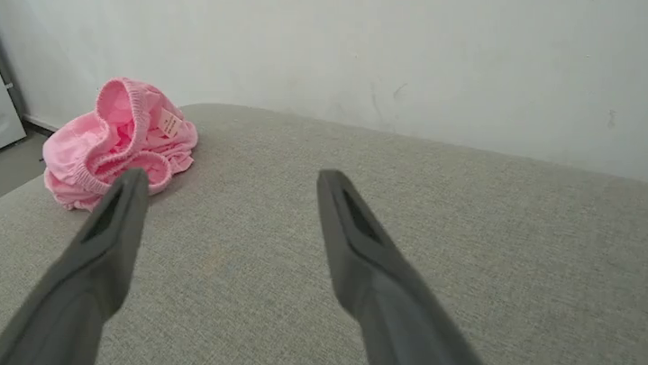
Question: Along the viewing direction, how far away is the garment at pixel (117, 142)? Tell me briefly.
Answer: Roughly 0.38 meters.

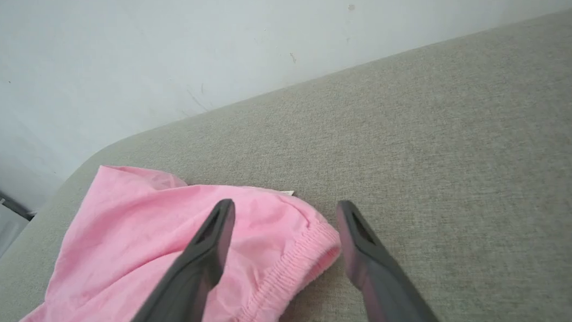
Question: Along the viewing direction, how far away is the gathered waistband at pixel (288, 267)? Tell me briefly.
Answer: Roughly 0.15 meters.

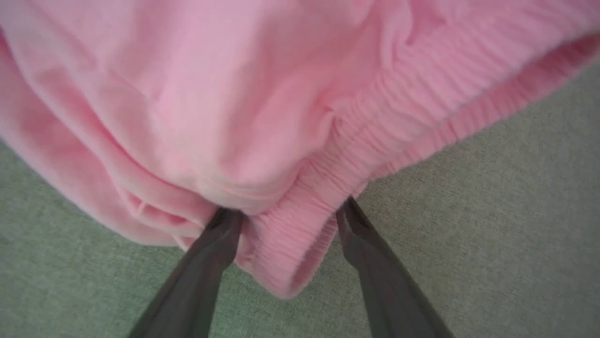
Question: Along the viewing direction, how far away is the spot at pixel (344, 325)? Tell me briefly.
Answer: Roughly 0.11 meters.

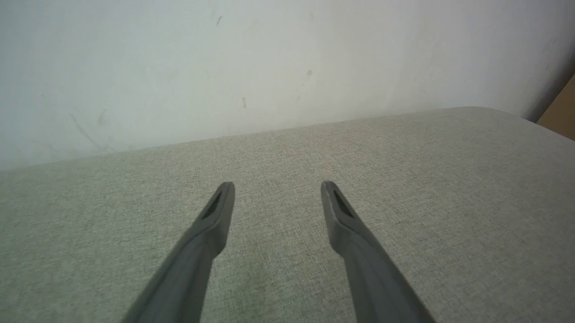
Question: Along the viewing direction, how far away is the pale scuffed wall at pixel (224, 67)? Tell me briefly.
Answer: Roughly 0.37 meters.

